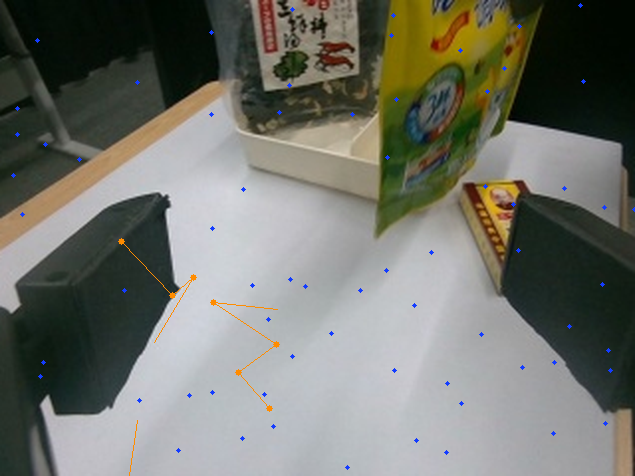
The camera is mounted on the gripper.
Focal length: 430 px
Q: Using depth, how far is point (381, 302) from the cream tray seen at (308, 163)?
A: 16.4 centimetres.
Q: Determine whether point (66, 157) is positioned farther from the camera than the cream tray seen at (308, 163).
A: Yep.
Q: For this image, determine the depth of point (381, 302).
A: 34.3 centimetres.
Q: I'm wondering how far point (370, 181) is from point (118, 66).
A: 249.7 centimetres.
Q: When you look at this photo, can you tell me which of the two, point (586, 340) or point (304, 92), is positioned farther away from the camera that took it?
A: Point (304, 92).
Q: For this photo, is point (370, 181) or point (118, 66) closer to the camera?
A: Point (370, 181).
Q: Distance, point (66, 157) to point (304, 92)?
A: 169.0 centimetres.
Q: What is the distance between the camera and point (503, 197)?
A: 39.7 centimetres.
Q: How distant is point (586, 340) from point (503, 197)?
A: 34.2 centimetres.
